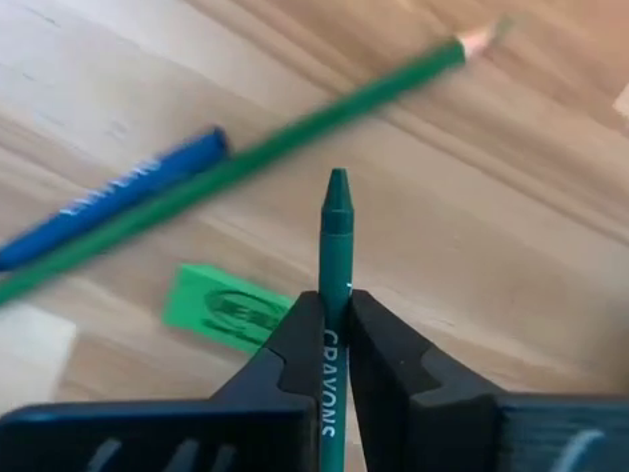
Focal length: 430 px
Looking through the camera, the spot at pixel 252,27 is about 11.5 cm away.
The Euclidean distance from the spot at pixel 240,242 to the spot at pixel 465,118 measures 7.5 cm.
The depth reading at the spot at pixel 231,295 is 13.3 cm.
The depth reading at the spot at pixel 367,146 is 12.5 cm.
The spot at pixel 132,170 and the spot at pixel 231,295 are 4.7 cm apart.
